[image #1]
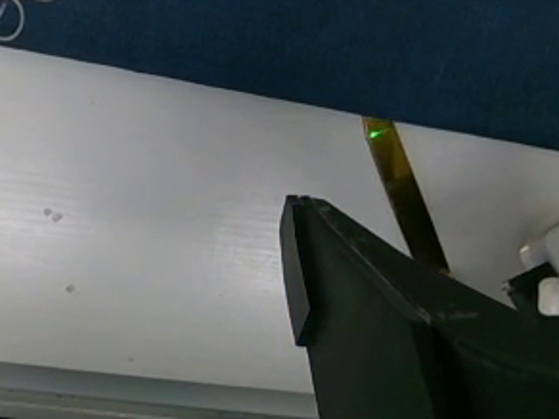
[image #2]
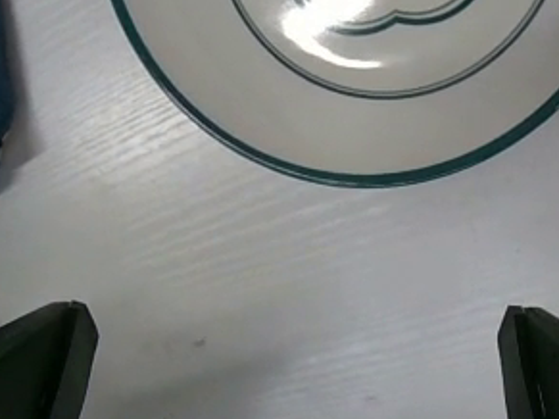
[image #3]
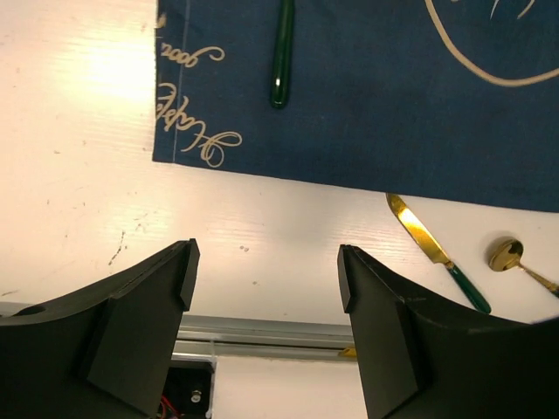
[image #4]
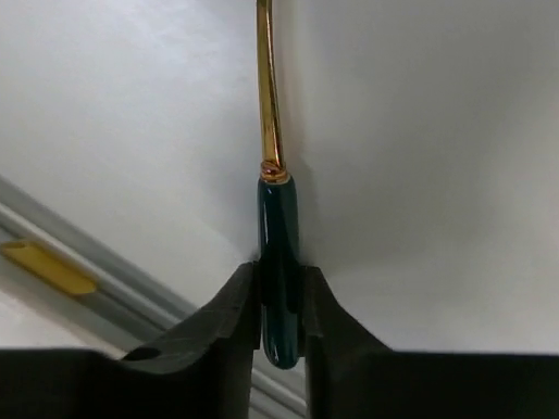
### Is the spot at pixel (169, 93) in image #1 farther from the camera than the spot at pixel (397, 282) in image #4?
Yes.

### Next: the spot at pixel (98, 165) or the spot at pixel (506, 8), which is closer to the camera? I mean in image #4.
spot at pixel (506, 8)

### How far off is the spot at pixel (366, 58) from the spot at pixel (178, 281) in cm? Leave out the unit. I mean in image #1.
14

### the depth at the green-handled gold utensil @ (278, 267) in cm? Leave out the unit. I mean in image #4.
14

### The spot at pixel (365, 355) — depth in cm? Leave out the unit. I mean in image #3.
11

